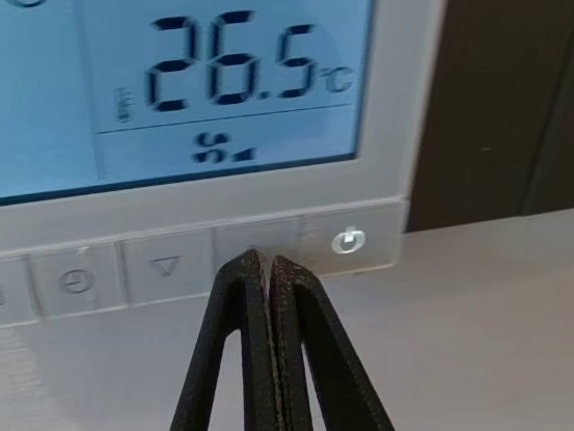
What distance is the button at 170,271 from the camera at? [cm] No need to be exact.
12 cm.
